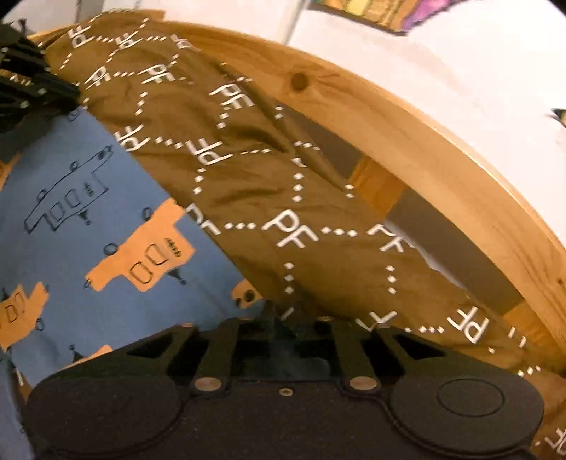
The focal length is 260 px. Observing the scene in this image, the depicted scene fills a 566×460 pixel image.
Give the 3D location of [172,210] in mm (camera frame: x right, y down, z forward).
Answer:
(-83, -26, 180)

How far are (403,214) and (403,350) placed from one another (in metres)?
0.173

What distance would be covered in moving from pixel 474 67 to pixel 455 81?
2.8cm

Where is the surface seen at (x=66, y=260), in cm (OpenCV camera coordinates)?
(-15.1, 1.0, 13.5)

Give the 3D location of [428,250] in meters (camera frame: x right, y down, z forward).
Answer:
(0.130, 0.005, 0.217)

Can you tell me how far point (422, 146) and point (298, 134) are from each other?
108mm

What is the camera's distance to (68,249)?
0.453 feet

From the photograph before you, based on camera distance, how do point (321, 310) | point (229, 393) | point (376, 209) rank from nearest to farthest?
1. point (229, 393)
2. point (321, 310)
3. point (376, 209)

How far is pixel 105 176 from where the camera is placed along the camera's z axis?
168mm

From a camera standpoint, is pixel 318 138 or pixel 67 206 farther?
pixel 318 138

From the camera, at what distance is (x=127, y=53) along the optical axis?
0.186m

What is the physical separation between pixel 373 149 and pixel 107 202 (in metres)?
0.221

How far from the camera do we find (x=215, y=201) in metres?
0.192

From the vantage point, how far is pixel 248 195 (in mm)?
198

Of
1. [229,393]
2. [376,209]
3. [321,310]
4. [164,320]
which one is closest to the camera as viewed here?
[229,393]

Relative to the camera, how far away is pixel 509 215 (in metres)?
0.154

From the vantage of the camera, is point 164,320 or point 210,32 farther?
point 210,32

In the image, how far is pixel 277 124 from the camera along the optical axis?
21.7cm

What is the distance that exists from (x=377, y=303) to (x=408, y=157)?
0.123m

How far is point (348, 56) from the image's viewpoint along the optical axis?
0.242m

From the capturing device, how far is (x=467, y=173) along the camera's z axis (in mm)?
169

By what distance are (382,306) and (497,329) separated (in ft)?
0.373
